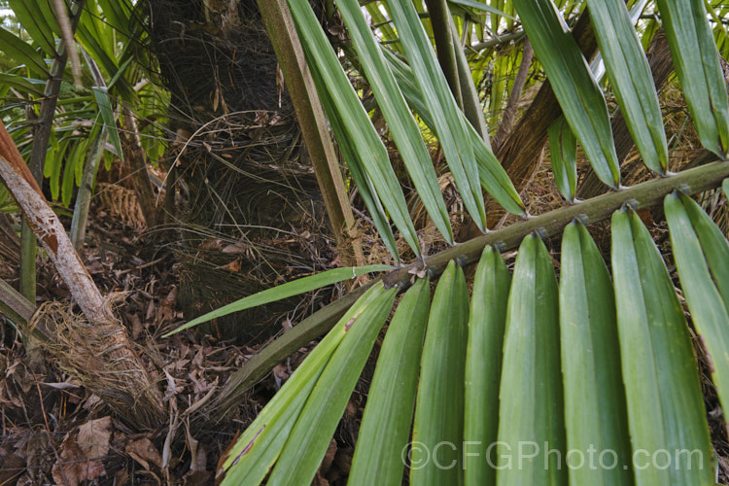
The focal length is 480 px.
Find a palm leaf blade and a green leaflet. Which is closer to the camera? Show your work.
Palm leaf blade: at (285, 405), depth: about 53.0 cm
Green leaflet: at (285, 293), depth: about 60.0 cm
Depths: 53.0 < 60.0
Closer: palm leaf blade
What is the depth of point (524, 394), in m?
0.42
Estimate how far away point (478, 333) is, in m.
0.48
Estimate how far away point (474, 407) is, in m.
0.44
